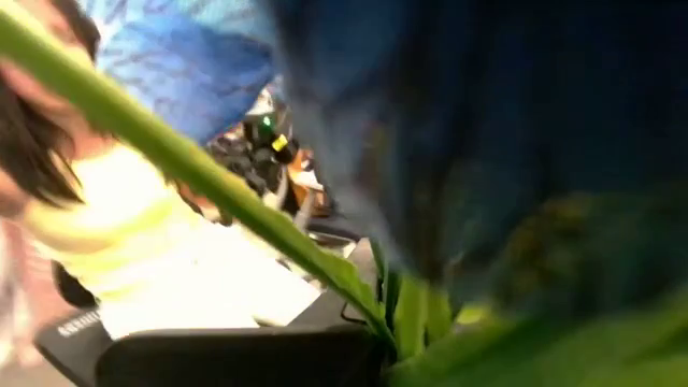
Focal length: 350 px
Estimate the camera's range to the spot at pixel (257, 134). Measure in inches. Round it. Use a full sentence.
In camera coordinates, the spot at pixel (257, 134) has a depth of 27 inches.

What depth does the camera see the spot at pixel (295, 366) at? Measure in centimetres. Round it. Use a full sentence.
In this image, the depth of the spot at pixel (295, 366) is roughly 4 centimetres.

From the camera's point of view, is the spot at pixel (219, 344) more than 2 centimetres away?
Yes.

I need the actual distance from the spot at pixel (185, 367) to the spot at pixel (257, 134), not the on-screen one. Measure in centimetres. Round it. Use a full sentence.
The distance of the spot at pixel (185, 367) from the spot at pixel (257, 134) is about 70 centimetres.

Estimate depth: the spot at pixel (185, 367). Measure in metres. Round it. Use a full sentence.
The spot at pixel (185, 367) sits 0.04 metres from the camera.

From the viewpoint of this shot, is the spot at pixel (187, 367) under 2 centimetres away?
No.

